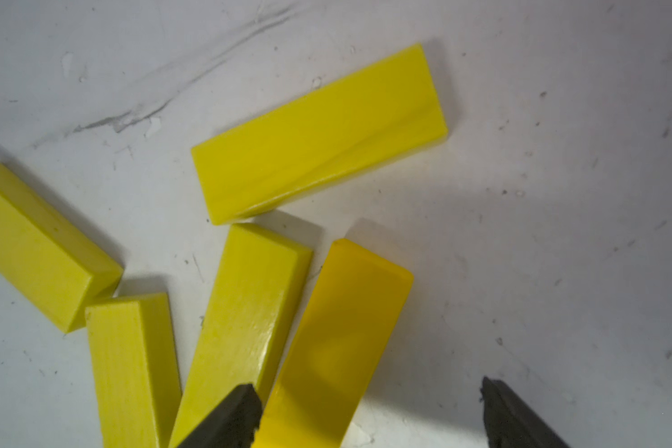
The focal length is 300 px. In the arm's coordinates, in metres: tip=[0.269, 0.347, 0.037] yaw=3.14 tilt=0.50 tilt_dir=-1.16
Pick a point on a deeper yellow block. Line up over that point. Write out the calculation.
Deeper yellow block: pixel (338, 336)
Where the gripper would land: (373, 389)
Error right in the picture ≈ -0.012 m
Error up in the picture ≈ 0.016 m
Picture right, in the arm's axes = (cos(yaw), sin(yaw)) = (cos(3.14), sin(3.14)) = (-1.000, 0.002)
Picture up, in the arm's axes = (-sin(yaw), cos(yaw)) = (-0.002, -1.000)
Move = error right × picture right + error up × picture up = -0.012 × (-1.000, 0.002) + 0.016 × (-0.002, -1.000) = (0.012, -0.016) m
Target = tip + move = (0.269, 0.347) + (0.012, -0.016) = (0.281, 0.331) m
Distance to move = √(0.012² + (-0.016)²) = 0.02000 m
Lined up already (within 0.02 m)? 0.02000 ≥ 0.02, so no
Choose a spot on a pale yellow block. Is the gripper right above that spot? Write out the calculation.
Pale yellow block: pixel (243, 318)
Where the gripper would land: (373, 389)
Error right in the picture ≈ -0.050 m
Error up in the picture ≈ 0.019 m
Picture right, in the arm's axes = (cos(yaw), sin(yaw)) = (cos(3.14), sin(3.14)) = (-1.000, 0.002)
Picture up, in the arm's axes = (-sin(yaw), cos(yaw)) = (-0.002, -1.000)
Move = error right × picture right + error up × picture up = -0.050 × (-1.000, 0.002) + 0.019 × (-0.002, -1.000) = (0.050, -0.019) m
Target = tip + move = (0.269, 0.347) + (0.050, -0.019) = (0.319, 0.328) m
Distance to move = √(0.050² + (-0.019)²) = 0.053 m
Lined up (within 0.02 m)? 0.053 ≥ 0.02, so no
